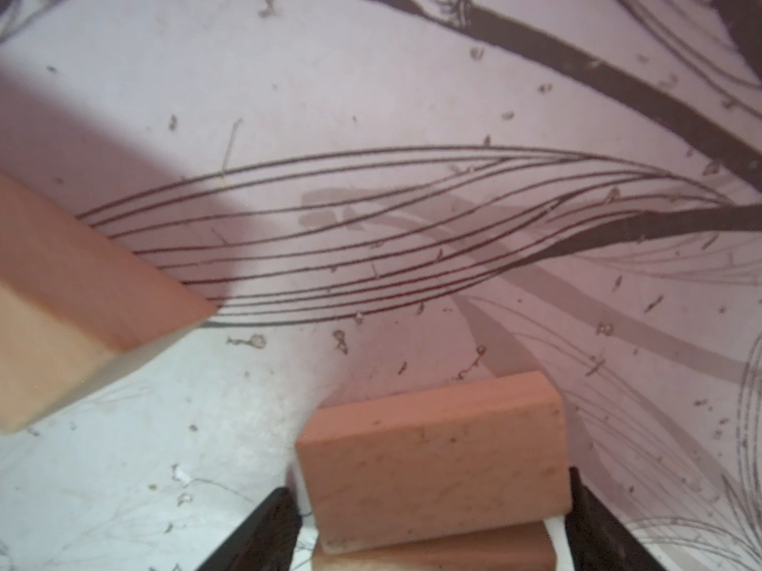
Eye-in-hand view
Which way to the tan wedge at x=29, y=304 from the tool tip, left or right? left
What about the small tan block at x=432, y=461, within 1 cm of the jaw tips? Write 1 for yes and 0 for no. 0
